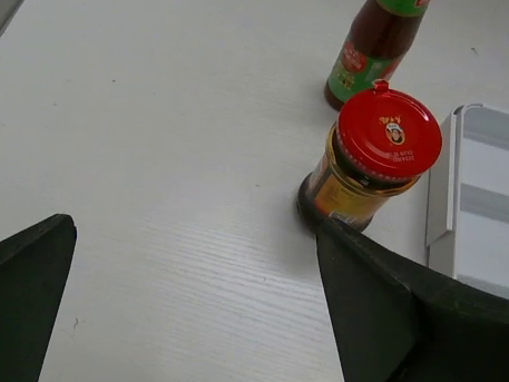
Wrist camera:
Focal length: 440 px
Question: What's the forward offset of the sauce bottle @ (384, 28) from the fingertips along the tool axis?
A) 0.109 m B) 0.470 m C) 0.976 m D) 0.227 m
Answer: D)

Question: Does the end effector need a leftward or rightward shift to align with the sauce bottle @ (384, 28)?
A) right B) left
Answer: A)

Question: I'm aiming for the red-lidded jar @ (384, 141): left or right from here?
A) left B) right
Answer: B)

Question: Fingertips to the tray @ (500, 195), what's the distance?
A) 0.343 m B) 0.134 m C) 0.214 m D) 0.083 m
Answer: A)

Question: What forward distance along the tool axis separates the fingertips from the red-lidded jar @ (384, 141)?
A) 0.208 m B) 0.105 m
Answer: B)

